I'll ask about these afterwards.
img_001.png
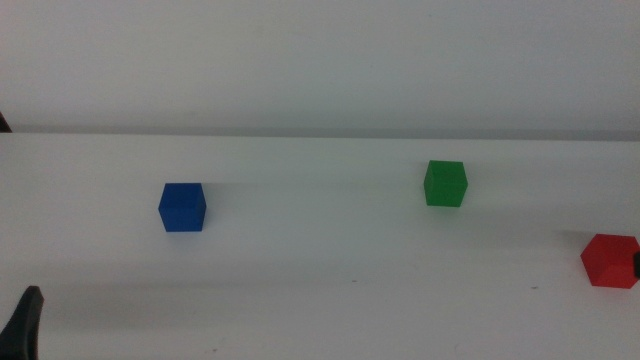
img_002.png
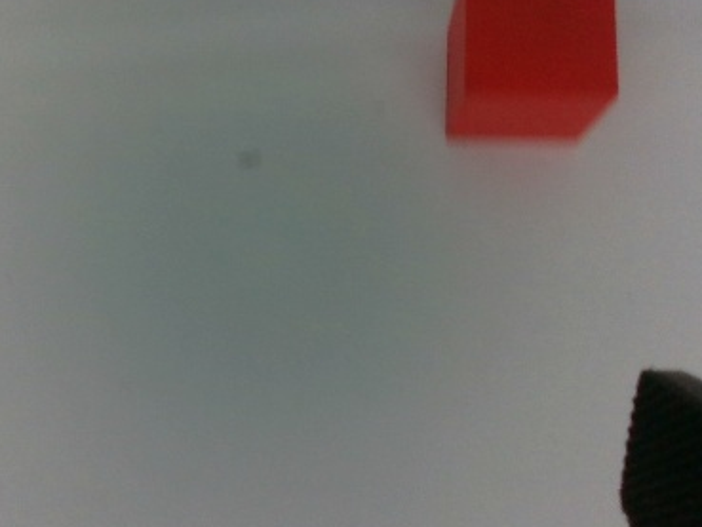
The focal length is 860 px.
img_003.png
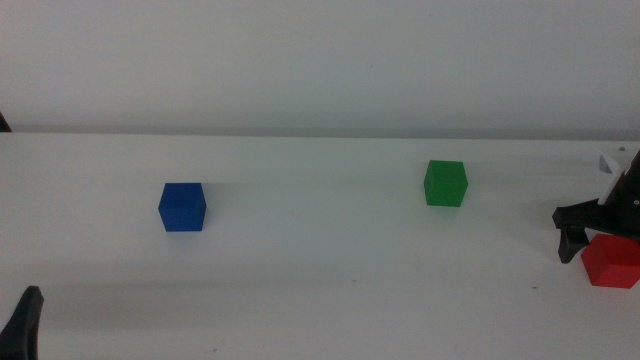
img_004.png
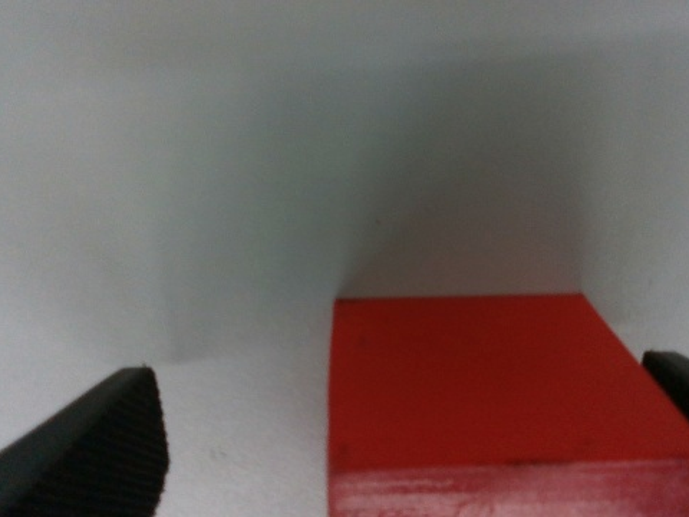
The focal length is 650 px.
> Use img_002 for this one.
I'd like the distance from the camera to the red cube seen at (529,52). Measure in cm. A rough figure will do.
~29cm
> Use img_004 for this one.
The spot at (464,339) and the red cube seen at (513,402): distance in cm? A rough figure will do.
~2cm
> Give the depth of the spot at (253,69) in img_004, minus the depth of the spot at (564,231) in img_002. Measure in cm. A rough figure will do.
-22cm
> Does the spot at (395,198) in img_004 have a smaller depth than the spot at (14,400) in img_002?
yes
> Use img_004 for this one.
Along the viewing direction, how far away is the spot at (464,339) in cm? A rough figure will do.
~11cm
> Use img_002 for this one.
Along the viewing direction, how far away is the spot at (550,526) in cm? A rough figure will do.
~32cm
